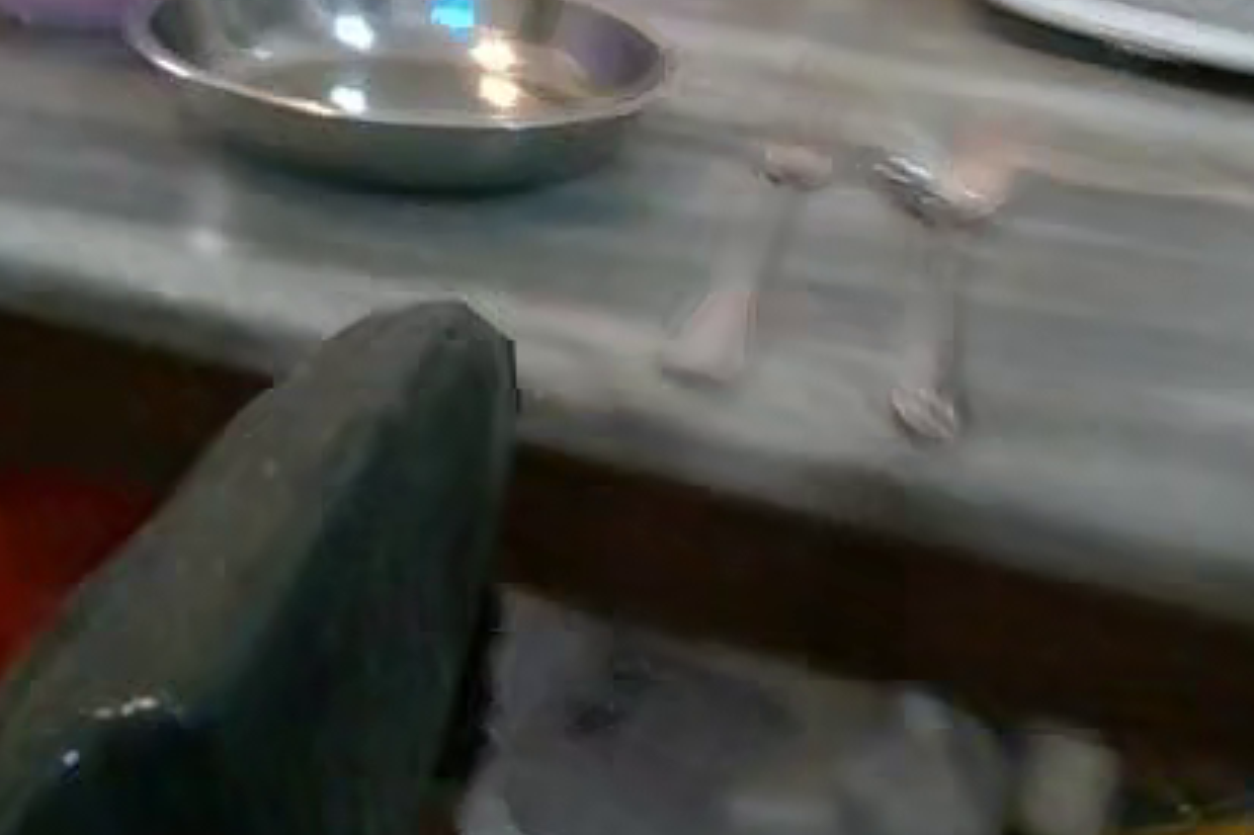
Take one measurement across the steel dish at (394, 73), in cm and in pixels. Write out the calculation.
True size ≈ 14.3 cm
Edge pixels: (135, 50), (655, 98)
Size in pixels = sqrt((655 - 135)^2 + (98 - 50)^2) = 522 px
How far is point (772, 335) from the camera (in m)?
0.317
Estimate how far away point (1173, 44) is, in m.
0.615
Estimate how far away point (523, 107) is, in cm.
40.9
